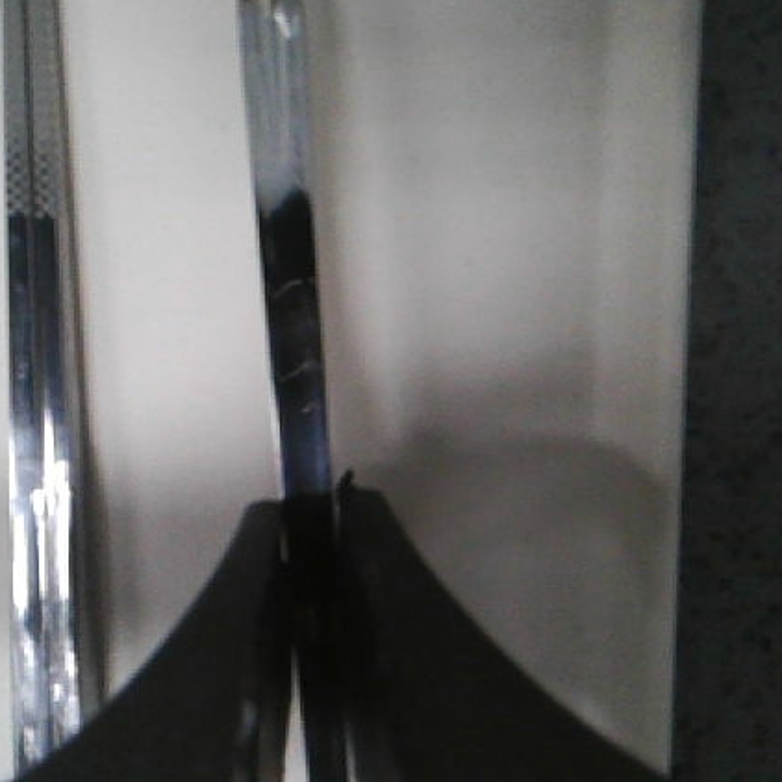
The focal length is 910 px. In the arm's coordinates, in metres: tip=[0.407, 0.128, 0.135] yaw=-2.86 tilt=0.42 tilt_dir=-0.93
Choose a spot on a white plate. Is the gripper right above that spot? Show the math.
White plate: pixel (504, 39)
Going straight down, the gripper lands at: (325, 563)
Gap right in the image: about 0.025 m
Gap up in the image: about 0.070 m
Image right, in the arm's axes = (cos(yaw), sin(yaw)) = (cos(-2.86), sin(-2.86)) = (-0.961, -0.278)
Image up, in the arm's axes = (-sin(yaw), cos(yaw)) = (0.278, -0.961)
Move = gap right * image right + gap up * image up = 0.025 * (-0.961, -0.278) + 0.070 * (0.278, -0.961) = (-0.005, -0.074) m
Target = tip + move = (0.407, 0.128) + (-0.005, -0.074) = (0.402, 0.054) m
Distance to move = sqrt((-0.005)^2 + (-0.074)^2) = 0.074 m
Lined up (within 0.02 m)? 0.074 >= 0.02, so no
